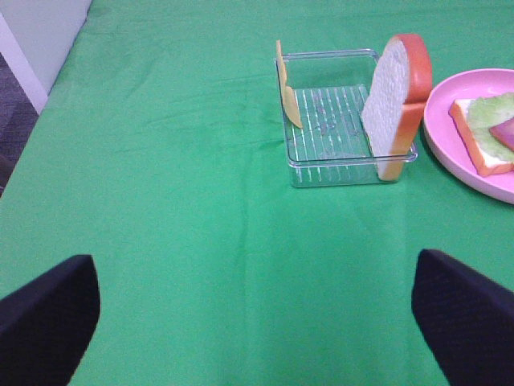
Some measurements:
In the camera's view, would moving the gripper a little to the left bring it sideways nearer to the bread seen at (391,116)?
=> no
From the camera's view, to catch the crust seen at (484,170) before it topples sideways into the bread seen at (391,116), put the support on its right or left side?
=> left
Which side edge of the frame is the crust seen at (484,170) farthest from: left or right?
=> left
